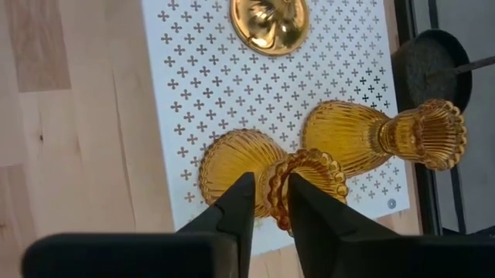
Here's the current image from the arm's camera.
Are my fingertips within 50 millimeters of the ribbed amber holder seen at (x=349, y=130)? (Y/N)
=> N
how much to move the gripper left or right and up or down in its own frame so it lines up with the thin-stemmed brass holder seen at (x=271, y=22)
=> right 0.6 centimeters; up 7.3 centimeters
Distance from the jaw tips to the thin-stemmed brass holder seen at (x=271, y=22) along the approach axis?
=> 11.4 centimeters
